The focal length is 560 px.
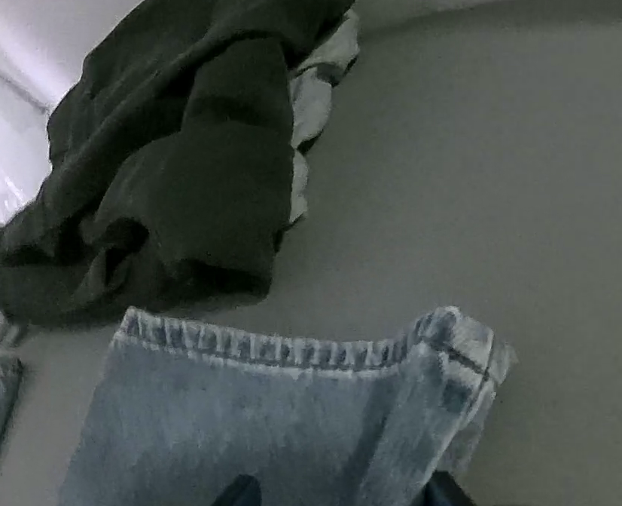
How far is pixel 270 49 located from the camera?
288mm

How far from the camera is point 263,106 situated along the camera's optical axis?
28.0cm

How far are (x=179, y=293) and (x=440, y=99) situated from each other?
0.180 meters

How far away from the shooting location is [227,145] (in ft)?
0.876

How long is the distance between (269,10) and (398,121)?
97mm

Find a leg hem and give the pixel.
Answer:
(305, 345)

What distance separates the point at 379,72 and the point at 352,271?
0.169m

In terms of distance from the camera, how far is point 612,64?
0.801ft

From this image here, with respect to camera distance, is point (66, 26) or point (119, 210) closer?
point (119, 210)

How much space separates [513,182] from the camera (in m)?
0.232

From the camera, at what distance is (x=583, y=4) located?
0.952ft

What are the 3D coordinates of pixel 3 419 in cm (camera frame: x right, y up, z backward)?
(-24.9, -12.2, -38.2)

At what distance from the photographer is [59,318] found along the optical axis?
0.371 meters

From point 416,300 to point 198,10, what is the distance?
9.30 inches

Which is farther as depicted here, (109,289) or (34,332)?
(34,332)

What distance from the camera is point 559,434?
0.155 m

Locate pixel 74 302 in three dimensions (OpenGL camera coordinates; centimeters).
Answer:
(-15.4, -2.8, -33.8)

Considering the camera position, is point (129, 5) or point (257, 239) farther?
point (129, 5)
